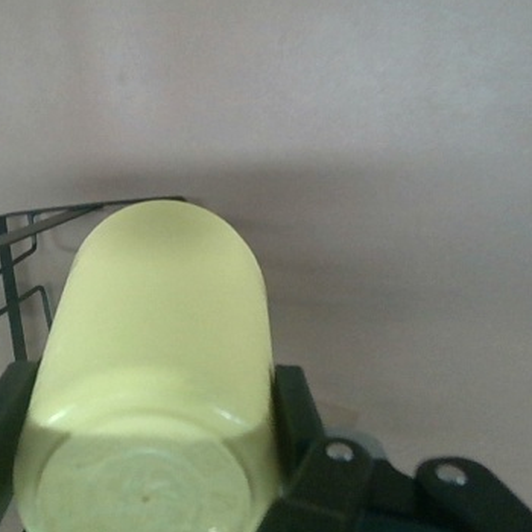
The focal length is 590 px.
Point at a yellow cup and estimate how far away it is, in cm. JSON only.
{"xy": [149, 441], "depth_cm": 11.7}
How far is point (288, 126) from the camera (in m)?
0.362
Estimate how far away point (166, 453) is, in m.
0.117
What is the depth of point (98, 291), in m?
0.159
